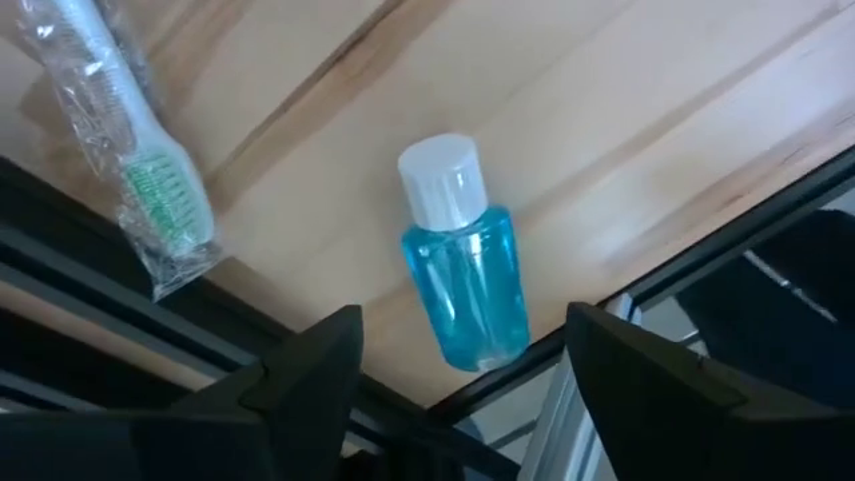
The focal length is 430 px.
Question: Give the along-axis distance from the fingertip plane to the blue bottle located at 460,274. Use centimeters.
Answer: about 2.7 centimeters

